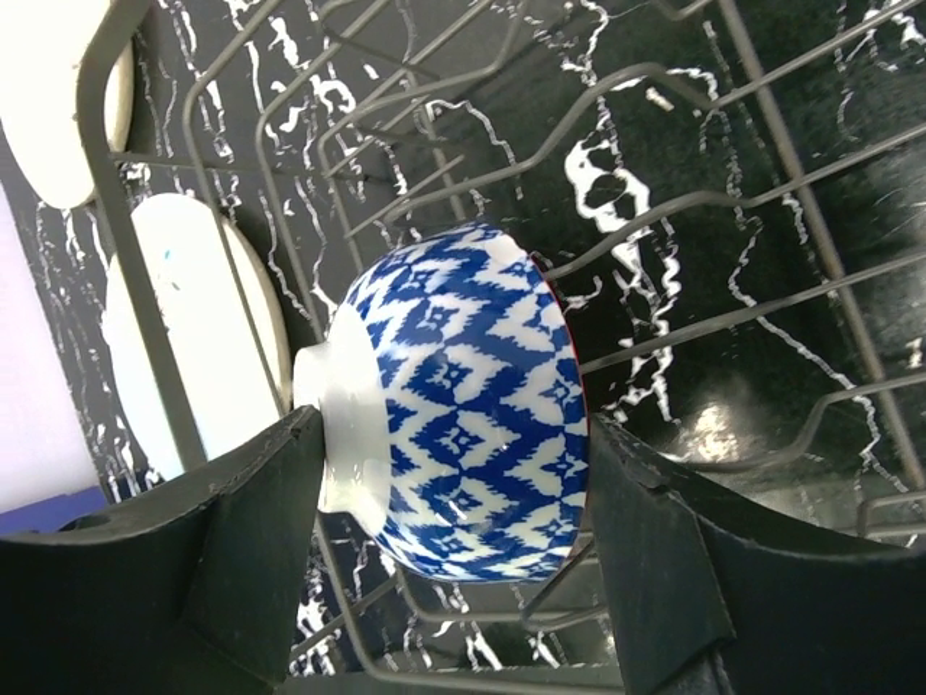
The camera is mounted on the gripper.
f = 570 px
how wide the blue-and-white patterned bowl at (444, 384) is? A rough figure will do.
7 cm

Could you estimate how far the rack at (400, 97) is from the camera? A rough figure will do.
26 cm

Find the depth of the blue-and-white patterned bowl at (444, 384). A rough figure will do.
13 cm

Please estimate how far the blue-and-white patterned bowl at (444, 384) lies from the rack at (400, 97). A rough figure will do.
18 cm

